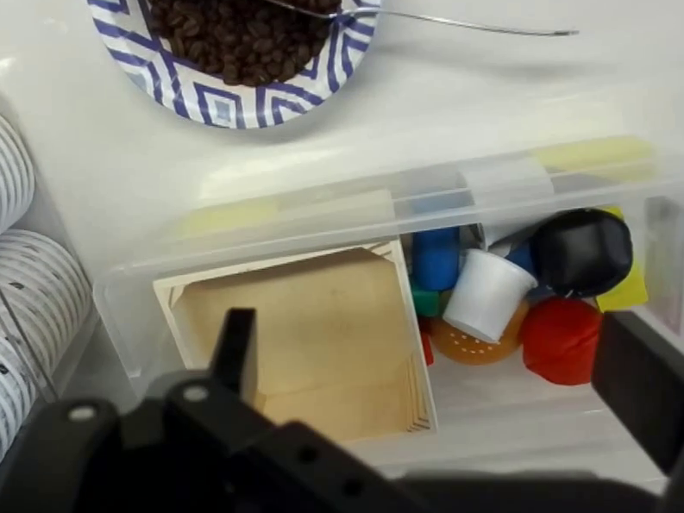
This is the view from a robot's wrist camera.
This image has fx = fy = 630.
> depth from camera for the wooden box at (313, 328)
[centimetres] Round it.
41
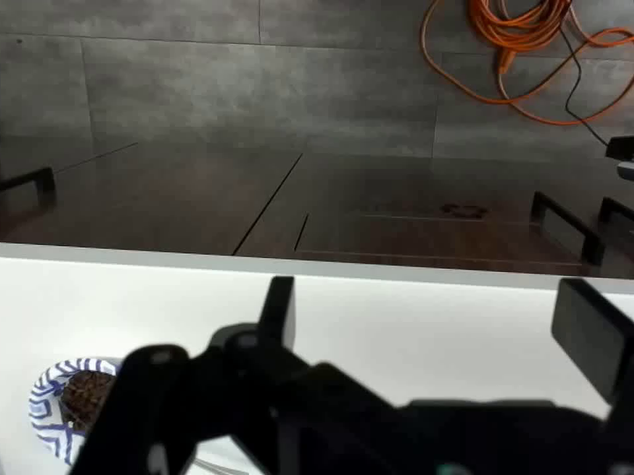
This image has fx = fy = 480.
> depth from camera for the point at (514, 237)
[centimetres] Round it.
68
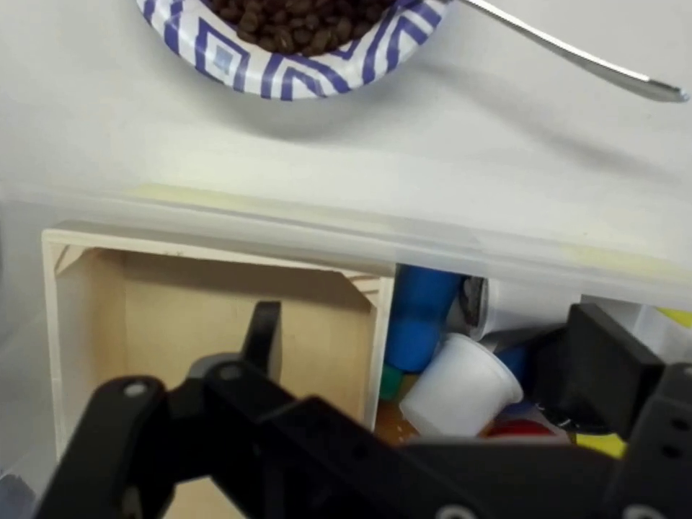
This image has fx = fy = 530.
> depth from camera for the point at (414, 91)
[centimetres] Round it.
26
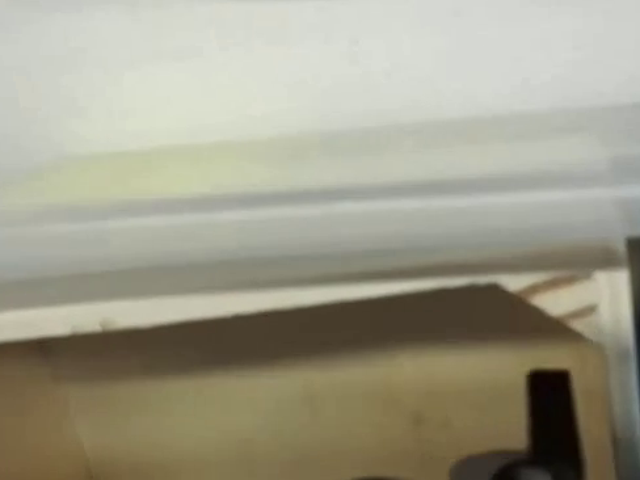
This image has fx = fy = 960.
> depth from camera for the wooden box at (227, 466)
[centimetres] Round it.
22
